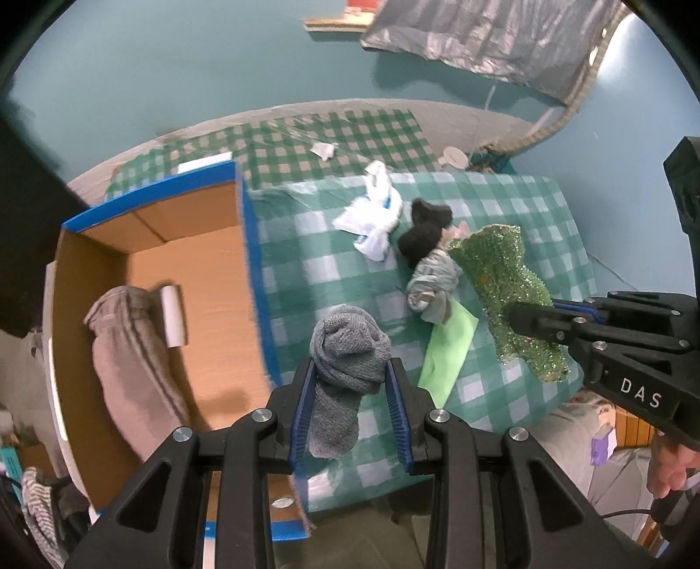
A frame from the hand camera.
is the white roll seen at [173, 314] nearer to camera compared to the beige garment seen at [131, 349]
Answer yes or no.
No
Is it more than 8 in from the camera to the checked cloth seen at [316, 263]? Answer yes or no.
Yes
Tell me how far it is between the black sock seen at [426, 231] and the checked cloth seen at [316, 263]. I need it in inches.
5.0 in
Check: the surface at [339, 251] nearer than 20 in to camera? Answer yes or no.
Yes
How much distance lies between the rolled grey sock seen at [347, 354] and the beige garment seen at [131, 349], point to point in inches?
9.0 in
